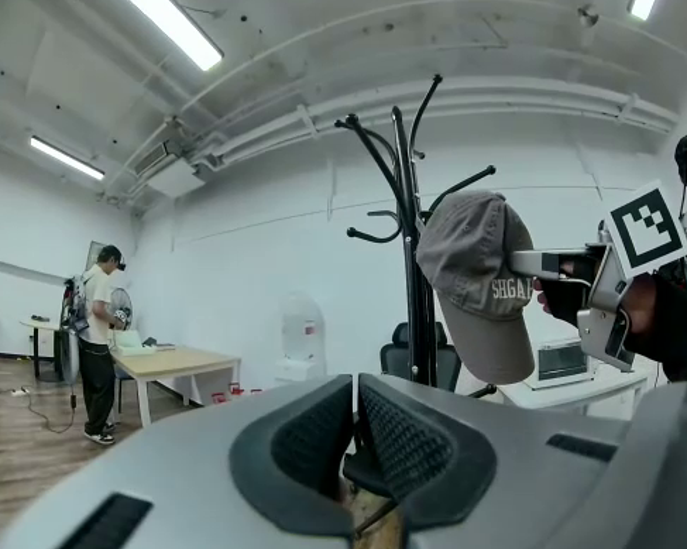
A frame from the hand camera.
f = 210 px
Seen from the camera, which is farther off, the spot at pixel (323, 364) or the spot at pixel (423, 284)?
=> the spot at pixel (323, 364)
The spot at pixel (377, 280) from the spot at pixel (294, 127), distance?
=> 176 cm
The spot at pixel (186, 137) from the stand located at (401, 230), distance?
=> 349 cm
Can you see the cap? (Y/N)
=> Y
